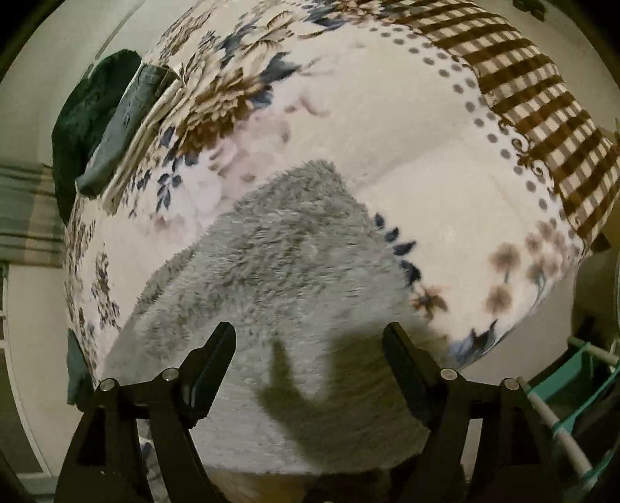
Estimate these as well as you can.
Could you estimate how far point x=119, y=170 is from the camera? 35.1 centimetres, roughly.
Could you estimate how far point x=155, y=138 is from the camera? 34.4 centimetres, roughly.
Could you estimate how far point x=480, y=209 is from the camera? 16.5 centimetres, roughly.
